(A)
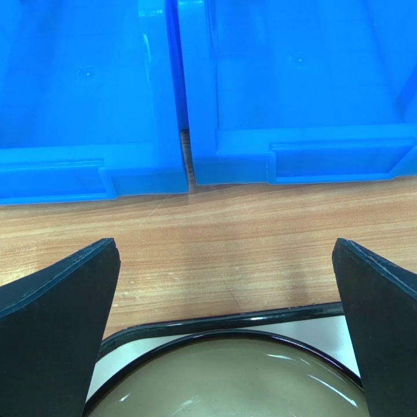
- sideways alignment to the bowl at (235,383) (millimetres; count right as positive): 4
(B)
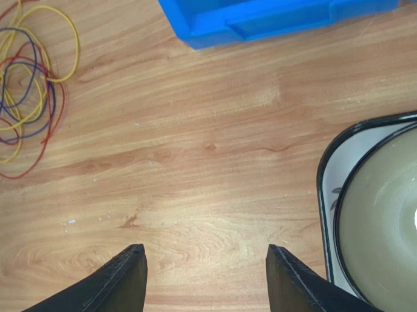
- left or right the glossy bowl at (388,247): right
